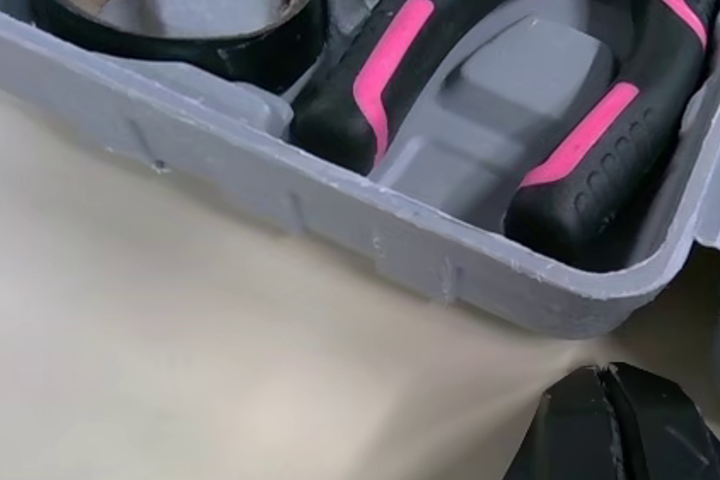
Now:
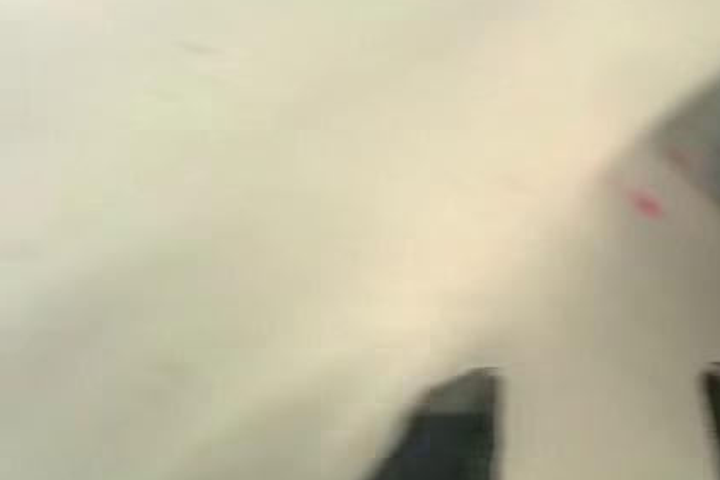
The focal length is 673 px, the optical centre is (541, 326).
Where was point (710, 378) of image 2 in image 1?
on the gripper
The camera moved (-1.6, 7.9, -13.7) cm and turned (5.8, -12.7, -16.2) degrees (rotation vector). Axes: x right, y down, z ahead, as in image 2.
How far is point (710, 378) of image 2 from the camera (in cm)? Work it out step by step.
Match in image 1: it moves with the camera, so can't triangulate
Depth ≈ 10.0 cm
